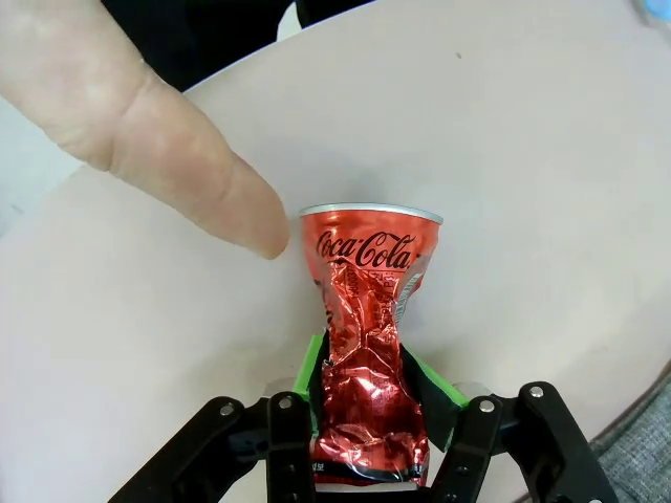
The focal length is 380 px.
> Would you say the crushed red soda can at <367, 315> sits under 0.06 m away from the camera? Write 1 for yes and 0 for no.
0
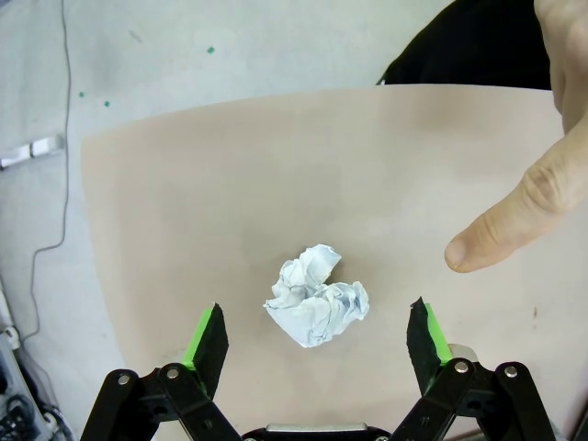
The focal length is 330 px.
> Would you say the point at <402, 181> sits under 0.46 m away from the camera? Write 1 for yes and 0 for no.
1
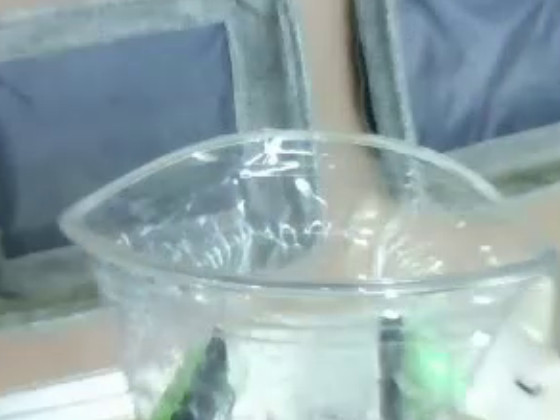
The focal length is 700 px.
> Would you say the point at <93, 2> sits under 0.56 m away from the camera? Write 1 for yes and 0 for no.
1
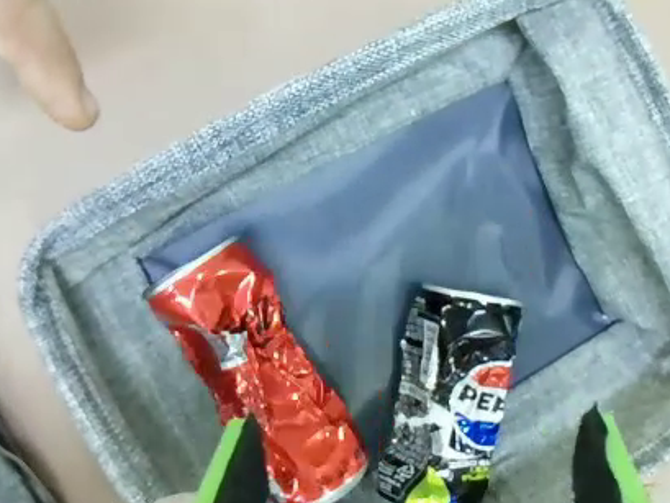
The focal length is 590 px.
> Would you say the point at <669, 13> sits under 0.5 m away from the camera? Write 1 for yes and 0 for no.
1
